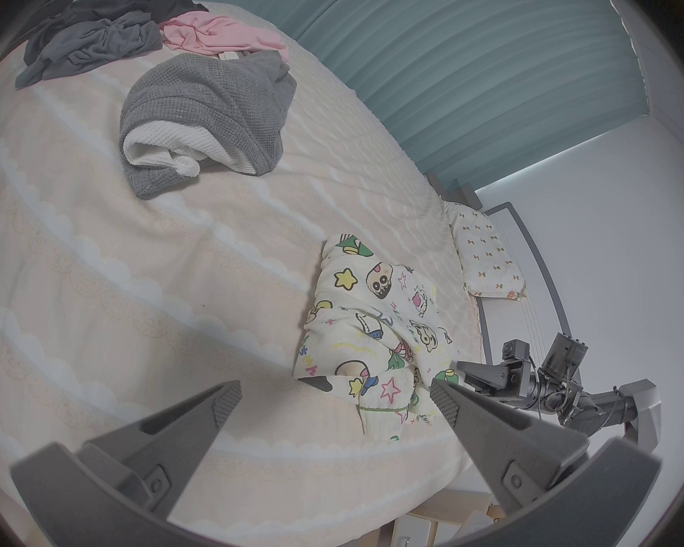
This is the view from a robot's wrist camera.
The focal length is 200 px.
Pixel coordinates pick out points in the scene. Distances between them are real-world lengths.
How far off is the point at column 186, row 295 from the point at column 340, row 355?
=> Straight-line distance, the point at column 340, row 355 to the point at column 186, row 295: 0.127 m.
From the camera's point of view, which is nearer: the point at column 316, row 120 or the point at column 186, row 295?
=> Measured from the camera, the closer of the point at column 316, row 120 and the point at column 186, row 295 is the point at column 186, row 295.
Which would the camera see as farther away: the point at column 395, row 115 or the point at column 394, row 272?
=> Of the point at column 395, row 115 and the point at column 394, row 272, the camera is farther from the point at column 395, row 115.
What's the 3D distance the point at column 327, row 207 to the point at column 279, row 344?
=> The real-world distance between the point at column 327, row 207 and the point at column 279, row 344 is approximately 0.203 m.
Report the depth value at the point at column 340, row 355.
=> The point at column 340, row 355 has a depth from the camera of 0.156 m.
Looking at this photo, what's the depth of the point at column 279, row 344?
=> The depth of the point at column 279, row 344 is 0.168 m.
